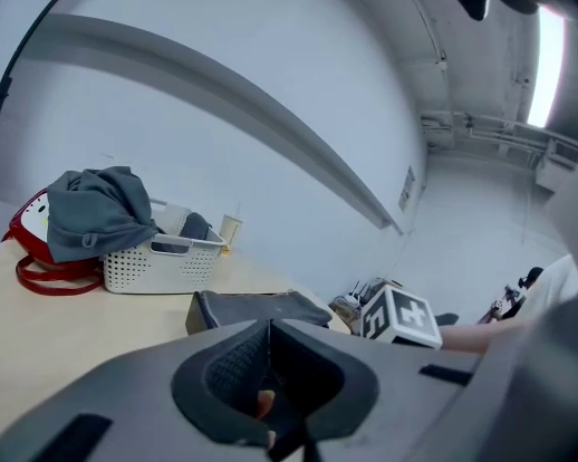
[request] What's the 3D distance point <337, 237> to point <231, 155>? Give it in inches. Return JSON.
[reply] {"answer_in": 45.5}
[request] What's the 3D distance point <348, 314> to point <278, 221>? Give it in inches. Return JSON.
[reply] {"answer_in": 55.1}
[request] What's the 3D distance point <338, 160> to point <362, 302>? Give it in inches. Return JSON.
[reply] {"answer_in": 66.8}
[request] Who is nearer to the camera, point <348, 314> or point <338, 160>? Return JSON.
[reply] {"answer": "point <338, 160>"}
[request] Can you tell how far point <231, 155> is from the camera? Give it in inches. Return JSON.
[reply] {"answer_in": 30.1}
